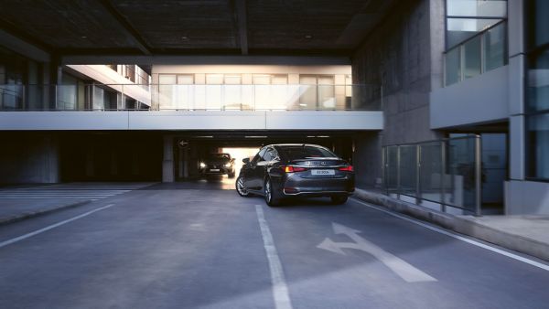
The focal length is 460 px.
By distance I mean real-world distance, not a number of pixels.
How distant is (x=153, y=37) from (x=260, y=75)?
978 centimetres

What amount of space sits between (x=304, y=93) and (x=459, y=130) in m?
6.91

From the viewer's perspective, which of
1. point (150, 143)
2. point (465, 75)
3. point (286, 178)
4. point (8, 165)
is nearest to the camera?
point (286, 178)

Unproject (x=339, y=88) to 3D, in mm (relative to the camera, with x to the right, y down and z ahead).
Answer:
(2833, -2873, 19797)

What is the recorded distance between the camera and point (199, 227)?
8.20m

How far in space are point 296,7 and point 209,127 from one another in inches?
240

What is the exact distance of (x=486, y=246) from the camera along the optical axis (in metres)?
6.49

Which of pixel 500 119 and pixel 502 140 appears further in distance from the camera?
pixel 502 140

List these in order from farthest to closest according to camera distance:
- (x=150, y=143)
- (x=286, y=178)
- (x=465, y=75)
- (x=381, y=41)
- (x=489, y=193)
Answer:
(x=150, y=143) → (x=381, y=41) → (x=489, y=193) → (x=465, y=75) → (x=286, y=178)

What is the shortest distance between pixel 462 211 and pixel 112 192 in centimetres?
1249

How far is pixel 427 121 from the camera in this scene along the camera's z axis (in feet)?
48.8

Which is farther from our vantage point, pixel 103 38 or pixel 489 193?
pixel 103 38

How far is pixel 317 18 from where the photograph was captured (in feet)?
60.8

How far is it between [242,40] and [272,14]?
4.09m

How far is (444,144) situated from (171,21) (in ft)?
42.9

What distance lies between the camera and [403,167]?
40.2ft

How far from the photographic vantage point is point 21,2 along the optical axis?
53.9ft

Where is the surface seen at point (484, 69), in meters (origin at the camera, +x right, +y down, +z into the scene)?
(5.58, -2.25, 12.15)

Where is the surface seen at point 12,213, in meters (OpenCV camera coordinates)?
(-5.52, 1.24, 9.62)

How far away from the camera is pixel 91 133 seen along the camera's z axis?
23.2m

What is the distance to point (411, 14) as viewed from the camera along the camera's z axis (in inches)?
630

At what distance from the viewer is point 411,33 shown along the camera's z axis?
16062 millimetres

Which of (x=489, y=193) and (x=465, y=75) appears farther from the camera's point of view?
(x=489, y=193)
